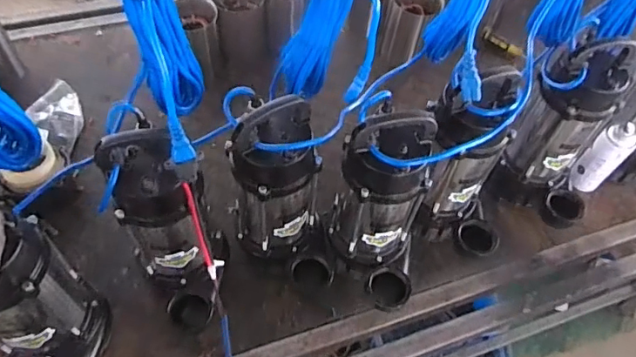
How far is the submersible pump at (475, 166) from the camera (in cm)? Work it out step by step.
Edges: (490, 67), (472, 256)
True size ~ 32.6 cm
Size in the image = sqrt((490 - 472)**2 + (256 - 67)**2) = 190 px
Focal length ~ 500 px
Distance = focal length * true size / size in the image = 500 * 32.6 / 190 = 85.8 cm
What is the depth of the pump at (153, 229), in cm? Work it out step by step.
Edges: (131, 129), (205, 326)
True size ~ 30.4 cm
Size in the image = sqrt((205 - 131)**2 + (326 - 129)**2) = 210 px
Distance = focal length * true size / size in the image = 500 * 30.4 / 210 = 72.4 cm
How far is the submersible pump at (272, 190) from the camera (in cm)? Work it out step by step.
Edges: (287, 94), (304, 285)
True size ~ 30.7 cm
Size in the image = sqrt((304 - 287)**2 + (285 - 94)**2) = 192 px
Distance = focal length * true size / size in the image = 500 * 30.7 / 192 = 79.9 cm
